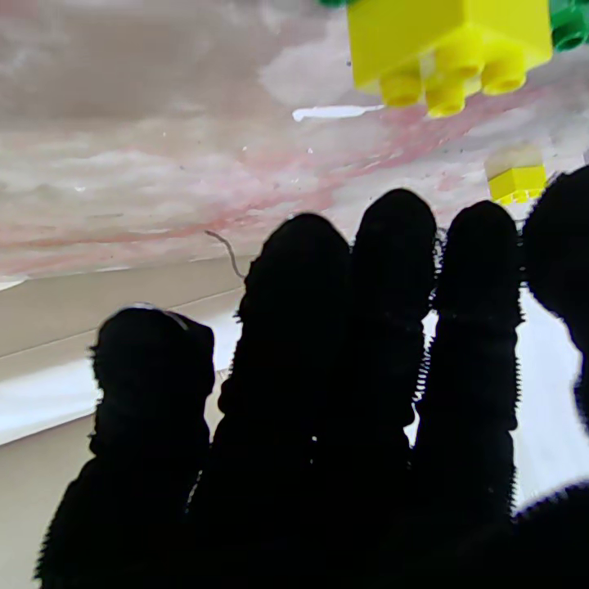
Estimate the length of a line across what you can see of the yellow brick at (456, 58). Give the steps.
True size ≈ 4.4 cm
Endpoints: (352, 58), (550, 58)
Size in pixels = 550 − 352 = 198 px
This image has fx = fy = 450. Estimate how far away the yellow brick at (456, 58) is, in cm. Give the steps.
Distance = focal length × true size ÷ size in pixels = 450 × 4.4 ÷ 198 = 10.0 cm
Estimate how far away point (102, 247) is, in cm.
36.5
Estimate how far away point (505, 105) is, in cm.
22.2
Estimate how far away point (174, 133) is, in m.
0.19
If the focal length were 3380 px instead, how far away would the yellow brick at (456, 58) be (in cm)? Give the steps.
Distance = focal length × true size ÷ size in pixels = 3380 × 4.4 ÷ 198 = 75.1 cm
